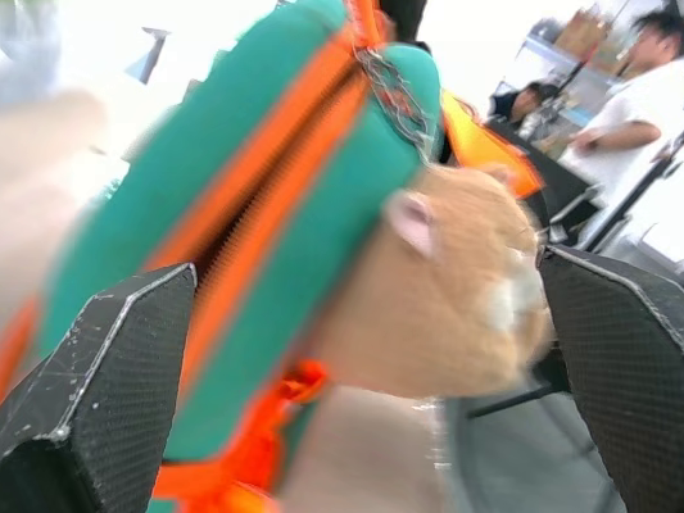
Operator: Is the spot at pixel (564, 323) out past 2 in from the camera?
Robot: yes
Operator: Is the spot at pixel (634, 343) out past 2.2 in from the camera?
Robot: yes
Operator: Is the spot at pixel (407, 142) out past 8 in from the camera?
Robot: no
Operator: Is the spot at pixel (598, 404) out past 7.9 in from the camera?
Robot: no
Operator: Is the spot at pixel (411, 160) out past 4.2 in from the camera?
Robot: yes
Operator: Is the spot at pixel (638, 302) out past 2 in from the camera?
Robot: yes
